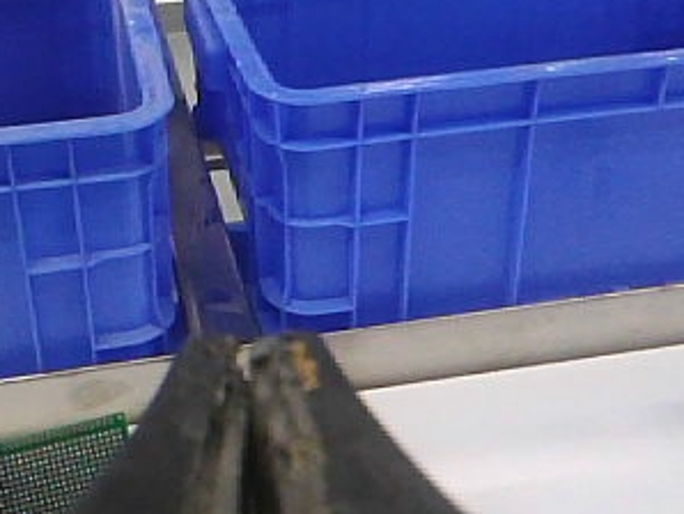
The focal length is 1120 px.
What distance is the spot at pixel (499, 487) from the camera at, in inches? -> Looks like 22.1 inches.
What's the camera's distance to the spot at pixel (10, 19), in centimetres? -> Somewhere near 77.5 centimetres.
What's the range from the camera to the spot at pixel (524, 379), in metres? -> The depth is 0.640 metres.
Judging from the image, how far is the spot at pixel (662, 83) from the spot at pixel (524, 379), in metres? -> ~0.176 metres
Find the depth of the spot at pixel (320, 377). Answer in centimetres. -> Somewhere near 10.9 centimetres.
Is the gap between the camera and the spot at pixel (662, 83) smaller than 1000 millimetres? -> yes
